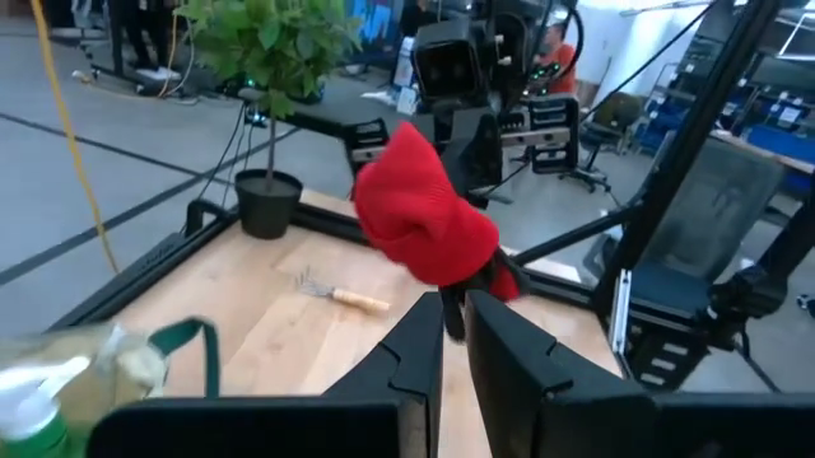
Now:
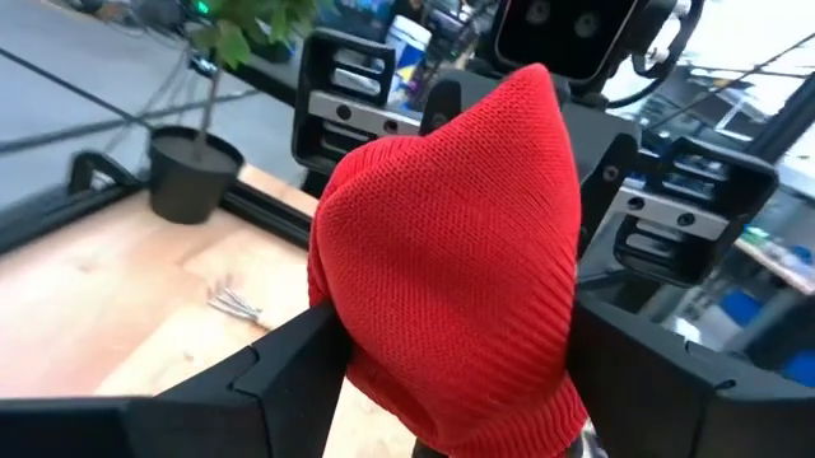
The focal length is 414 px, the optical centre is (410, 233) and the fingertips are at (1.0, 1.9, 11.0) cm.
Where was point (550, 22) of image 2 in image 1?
[442, 75]
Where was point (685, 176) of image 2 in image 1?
[546, 114]
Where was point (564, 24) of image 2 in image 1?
[449, 73]
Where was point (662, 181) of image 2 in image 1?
[536, 121]
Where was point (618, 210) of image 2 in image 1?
[516, 146]
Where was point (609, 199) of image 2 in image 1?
[498, 145]
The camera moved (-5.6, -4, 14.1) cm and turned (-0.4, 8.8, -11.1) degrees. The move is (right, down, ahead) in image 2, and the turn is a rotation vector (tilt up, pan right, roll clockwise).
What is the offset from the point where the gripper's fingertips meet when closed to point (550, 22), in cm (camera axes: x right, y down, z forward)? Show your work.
In image 1: (442, 75)
Lens distortion: small
With the camera's turn undone = (442, 75) rotated by (0.4, -8.8, 11.1) degrees = (409, 76)
Shift in x = 409 − 550 = -141 px
Pixels from centre = 409 − 410 = -1 px
Depth = (focal length × move right − pixels from centre × move ahead) ÷ shift = (414 × (-5.6) − (-1) × 14.1) ÷ (-141) = (-2318.4 − (-14.1)) ÷ (-141) = -2304.3 ÷ (-141) = 16.3 cm
Right of the camera ≈ 5.6 cm
Down from the camera ≈ -8.4 cm
From the fingertips = (right, down, depth) − fingertips = (5.6, -8.4, 16.3) − (1.0, 1.9, 11.0) = (4.6, -10.3, 5.3) cm
Between the fingers? no
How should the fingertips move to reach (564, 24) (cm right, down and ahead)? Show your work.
In image 1: (449, 73)
Lens distortion: small
With the camera's turn undone = (449, 73) rotated by (0.4, -8.8, 11.1) degrees = (416, 75)
Shift in x = 416 − 564 = -148 px
Pixels from centre = 416 − 410 = 6 px
Depth = (focal length × move right − pixels from centre × move ahead) ÷ shift = (414 × (-5.6) − 6 × 14.1) ÷ (-148) = (-2318.4 − 84.6) ÷ (-148) = -2403 ÷ (-148) = 16.2 cm
Right of the camera = (x − centre x) × depth ÷ focal length = (564 − 410) × 16.2 ÷ 414 = 6.0 cm
Down from the camera = (y − centre y) × depth ÷ focal length = (24 − 233) × 16.2 ÷ 414 = -8.2 cm
From the fingertips = (right, down, depth) − fingertips = (6.0, -8.2, 16.2) − (1.0, 1.9, 11.0) = (5.0, -10.1, 5.2) cm
Between the fingers? no
